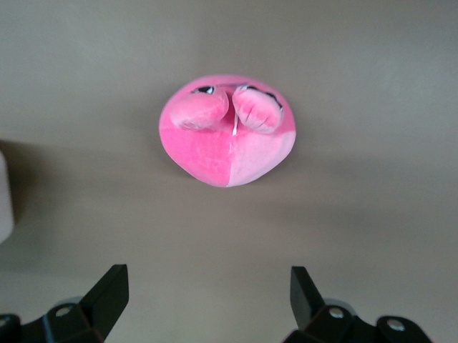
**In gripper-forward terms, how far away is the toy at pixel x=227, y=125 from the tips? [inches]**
about 6.0 inches

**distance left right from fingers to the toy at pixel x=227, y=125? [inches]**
0.4 inches to the right

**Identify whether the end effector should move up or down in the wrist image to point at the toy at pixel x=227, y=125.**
up

